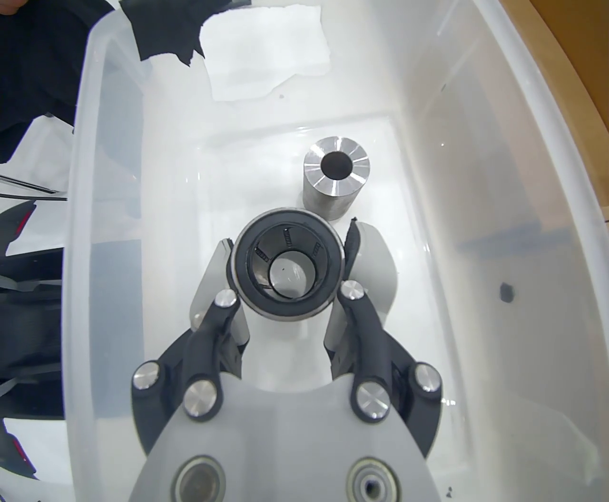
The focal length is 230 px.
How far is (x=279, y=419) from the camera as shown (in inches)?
2.09

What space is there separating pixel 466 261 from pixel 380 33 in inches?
5.72

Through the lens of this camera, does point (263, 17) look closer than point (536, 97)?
No

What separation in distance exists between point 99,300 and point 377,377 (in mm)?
100

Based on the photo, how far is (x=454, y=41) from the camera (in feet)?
0.375

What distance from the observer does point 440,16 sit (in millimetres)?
113

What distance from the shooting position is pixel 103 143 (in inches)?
3.66

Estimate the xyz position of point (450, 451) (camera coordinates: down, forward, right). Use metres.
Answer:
(0.144, 0.142, 0.105)

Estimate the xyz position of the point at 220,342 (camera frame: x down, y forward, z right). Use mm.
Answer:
(33, 73, -25)

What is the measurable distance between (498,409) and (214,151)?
0.267 m

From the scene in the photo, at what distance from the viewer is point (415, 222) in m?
0.173

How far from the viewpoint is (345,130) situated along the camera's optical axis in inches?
7.47

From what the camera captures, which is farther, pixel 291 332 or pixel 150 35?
pixel 291 332

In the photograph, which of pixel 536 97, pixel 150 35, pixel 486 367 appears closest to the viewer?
pixel 536 97

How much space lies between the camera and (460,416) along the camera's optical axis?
0.475 ft

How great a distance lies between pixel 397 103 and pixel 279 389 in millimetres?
234

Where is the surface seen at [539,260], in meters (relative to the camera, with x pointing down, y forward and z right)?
(0.008, 0.090, 0.104)

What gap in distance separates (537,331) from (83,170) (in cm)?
20.4

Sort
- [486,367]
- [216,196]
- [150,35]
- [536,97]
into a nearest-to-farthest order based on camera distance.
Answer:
[536,97], [150,35], [486,367], [216,196]

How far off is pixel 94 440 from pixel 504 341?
184 mm

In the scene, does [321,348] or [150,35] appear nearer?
[150,35]

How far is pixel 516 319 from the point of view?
105 mm

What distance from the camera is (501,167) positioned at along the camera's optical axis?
4.04 inches
